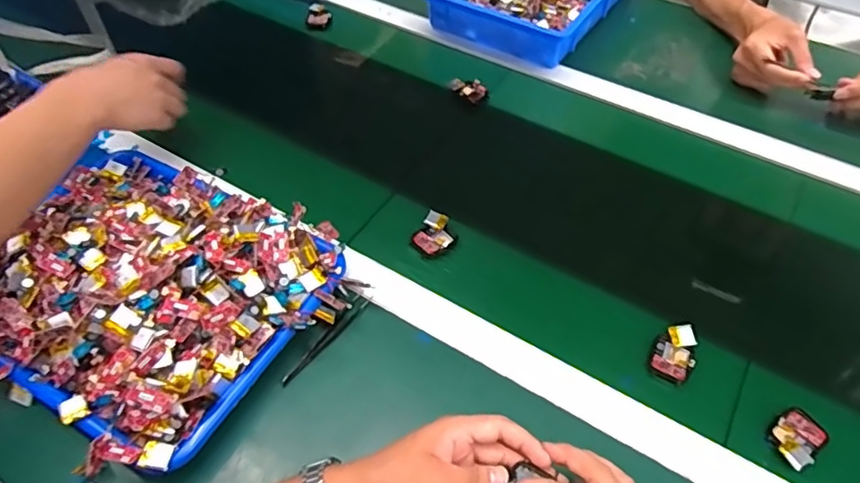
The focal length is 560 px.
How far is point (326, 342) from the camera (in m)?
0.528
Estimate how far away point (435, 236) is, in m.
0.609
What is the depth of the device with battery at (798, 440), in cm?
48.0
